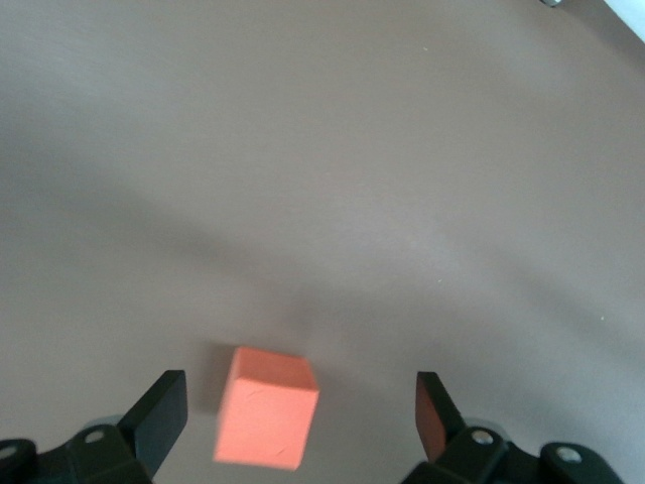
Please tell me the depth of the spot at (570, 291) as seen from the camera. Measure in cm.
It's about 37.9 centimetres away.
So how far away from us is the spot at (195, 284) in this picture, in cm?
Maybe 30.5 centimetres.
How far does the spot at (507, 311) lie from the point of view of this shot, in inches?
I'd say 14.4 inches.
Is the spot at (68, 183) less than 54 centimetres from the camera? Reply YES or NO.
YES
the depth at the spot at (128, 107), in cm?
About 28.0 centimetres.
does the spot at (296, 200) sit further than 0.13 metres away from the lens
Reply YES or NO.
YES
